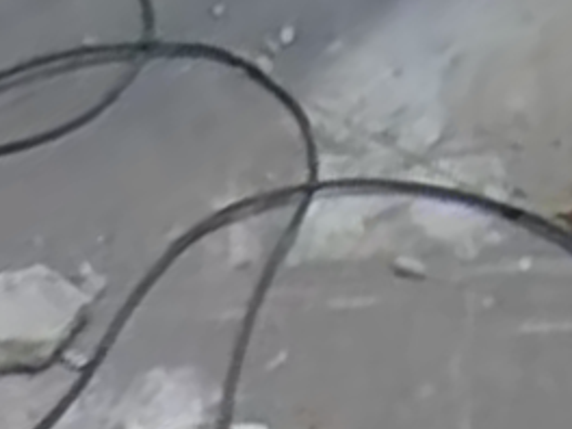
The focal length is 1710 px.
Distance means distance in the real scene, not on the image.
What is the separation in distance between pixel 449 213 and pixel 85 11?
30.7 centimetres

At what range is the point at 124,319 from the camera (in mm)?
1007

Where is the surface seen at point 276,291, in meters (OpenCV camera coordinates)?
(-0.006, 0.046, 1.031)

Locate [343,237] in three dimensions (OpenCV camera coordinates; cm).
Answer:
(3.6, 1.4, 106.3)

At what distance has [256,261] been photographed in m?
1.05

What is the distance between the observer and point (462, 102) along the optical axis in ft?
3.81

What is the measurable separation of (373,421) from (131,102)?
0.30m

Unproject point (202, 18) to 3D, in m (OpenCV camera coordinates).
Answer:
(-0.059, -0.138, 1.205)

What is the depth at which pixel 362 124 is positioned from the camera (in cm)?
114.2

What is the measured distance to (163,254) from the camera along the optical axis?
103.9cm

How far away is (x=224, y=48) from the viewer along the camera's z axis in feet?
3.90

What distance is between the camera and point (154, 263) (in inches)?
40.75

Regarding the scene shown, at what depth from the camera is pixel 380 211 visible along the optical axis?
1078mm

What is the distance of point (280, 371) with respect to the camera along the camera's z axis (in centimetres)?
98.6
